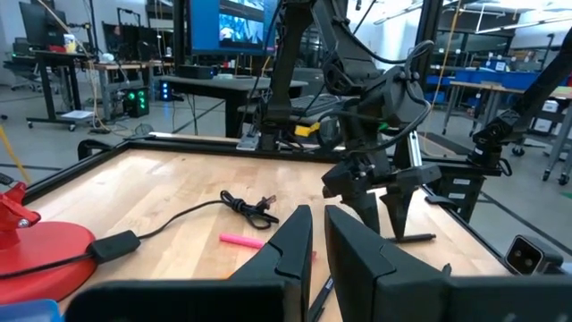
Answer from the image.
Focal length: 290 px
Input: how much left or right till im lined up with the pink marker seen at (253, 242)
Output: 60 mm left.
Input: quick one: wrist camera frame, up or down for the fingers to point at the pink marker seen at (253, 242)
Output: Down.
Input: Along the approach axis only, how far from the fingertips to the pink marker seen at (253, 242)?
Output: Roughly 250 mm.
